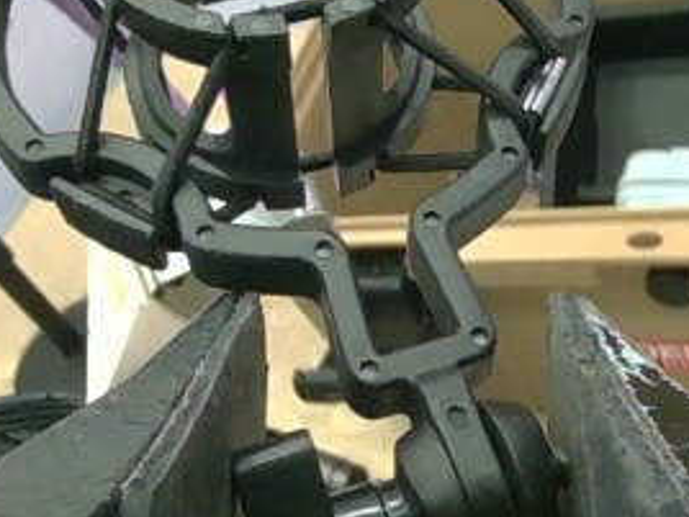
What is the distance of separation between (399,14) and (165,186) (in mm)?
37

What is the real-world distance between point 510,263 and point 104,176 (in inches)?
12.64

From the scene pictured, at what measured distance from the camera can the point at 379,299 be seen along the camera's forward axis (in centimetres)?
14.4

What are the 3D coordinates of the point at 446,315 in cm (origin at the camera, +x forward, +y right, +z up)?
(13.6, 1.3, -0.7)

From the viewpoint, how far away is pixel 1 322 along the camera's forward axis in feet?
2.861

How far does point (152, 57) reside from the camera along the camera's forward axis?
145mm

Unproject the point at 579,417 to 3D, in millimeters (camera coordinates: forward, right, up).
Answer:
(117, 25, -17)

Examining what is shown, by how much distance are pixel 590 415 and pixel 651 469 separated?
0.023m

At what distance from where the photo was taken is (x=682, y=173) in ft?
1.524

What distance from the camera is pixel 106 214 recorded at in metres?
0.145

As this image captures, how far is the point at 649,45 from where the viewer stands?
24.17 inches

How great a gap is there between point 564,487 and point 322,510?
0.029m

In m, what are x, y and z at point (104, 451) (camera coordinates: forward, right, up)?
(0.094, -0.019, -0.016)

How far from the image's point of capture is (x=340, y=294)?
0.136 meters

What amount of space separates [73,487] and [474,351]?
0.059 meters

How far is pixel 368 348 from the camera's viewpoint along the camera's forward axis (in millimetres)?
132

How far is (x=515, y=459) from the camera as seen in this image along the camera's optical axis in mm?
119
